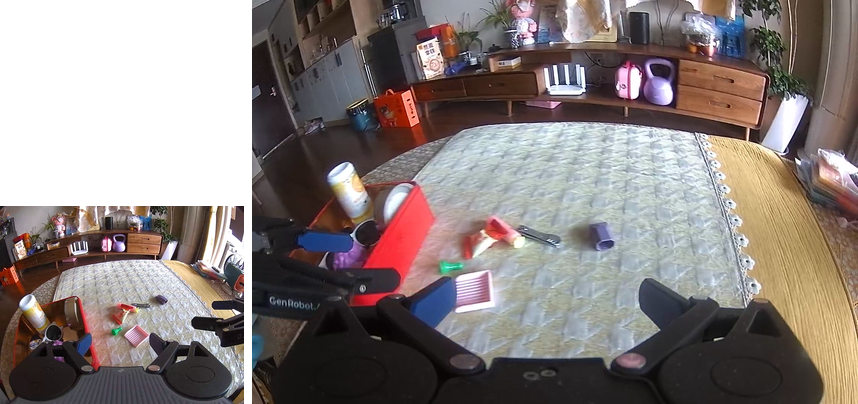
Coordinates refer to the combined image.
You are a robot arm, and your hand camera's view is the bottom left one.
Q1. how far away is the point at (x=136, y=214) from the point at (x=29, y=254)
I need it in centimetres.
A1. 178 centimetres

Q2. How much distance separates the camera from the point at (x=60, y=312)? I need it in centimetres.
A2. 28 centimetres

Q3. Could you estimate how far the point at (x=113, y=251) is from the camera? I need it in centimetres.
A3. 150 centimetres

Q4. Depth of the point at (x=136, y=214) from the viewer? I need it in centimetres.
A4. 123 centimetres

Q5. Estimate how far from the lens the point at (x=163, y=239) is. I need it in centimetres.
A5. 134 centimetres

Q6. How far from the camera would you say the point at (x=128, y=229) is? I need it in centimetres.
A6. 142 centimetres

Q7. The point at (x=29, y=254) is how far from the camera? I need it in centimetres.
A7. 126 centimetres

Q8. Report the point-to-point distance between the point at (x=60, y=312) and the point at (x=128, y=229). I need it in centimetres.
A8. 166 centimetres

